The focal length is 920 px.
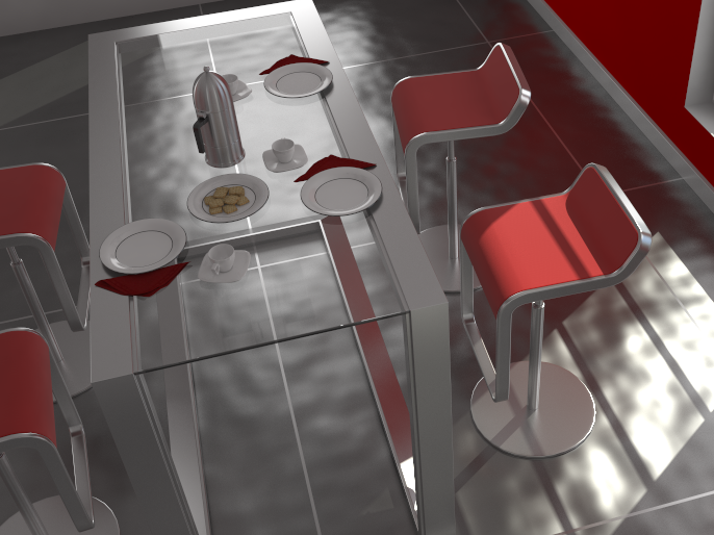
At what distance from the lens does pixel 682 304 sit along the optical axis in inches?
135

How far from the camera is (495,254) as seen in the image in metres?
2.61

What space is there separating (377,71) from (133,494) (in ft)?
9.02

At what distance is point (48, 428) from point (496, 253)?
4.18 feet

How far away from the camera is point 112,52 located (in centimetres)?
316

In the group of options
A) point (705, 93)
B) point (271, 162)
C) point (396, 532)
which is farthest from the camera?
point (705, 93)

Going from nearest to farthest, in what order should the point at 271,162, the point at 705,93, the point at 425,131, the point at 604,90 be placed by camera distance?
1. the point at 271,162
2. the point at 425,131
3. the point at 705,93
4. the point at 604,90

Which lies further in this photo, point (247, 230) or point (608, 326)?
point (608, 326)

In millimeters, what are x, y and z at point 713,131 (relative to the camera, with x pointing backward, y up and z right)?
(-3729, 560, 1469)

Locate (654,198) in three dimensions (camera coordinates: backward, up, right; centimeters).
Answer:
(-391, 30, 128)

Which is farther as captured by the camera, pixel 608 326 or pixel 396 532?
pixel 608 326

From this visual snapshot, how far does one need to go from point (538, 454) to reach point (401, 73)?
2.56m

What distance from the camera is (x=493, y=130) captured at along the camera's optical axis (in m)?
3.11

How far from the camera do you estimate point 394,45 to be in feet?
16.9

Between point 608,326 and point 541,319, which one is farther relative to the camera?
point 608,326

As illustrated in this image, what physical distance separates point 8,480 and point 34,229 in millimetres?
765

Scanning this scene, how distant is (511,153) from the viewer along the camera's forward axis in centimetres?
425

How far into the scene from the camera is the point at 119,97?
115 inches

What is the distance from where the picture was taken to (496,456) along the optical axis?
298 centimetres

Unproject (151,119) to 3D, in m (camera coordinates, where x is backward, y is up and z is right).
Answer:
(-2.81, 0.45, -0.62)

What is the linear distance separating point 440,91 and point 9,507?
2.00 meters

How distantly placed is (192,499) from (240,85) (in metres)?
1.30

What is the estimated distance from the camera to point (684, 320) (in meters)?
3.36
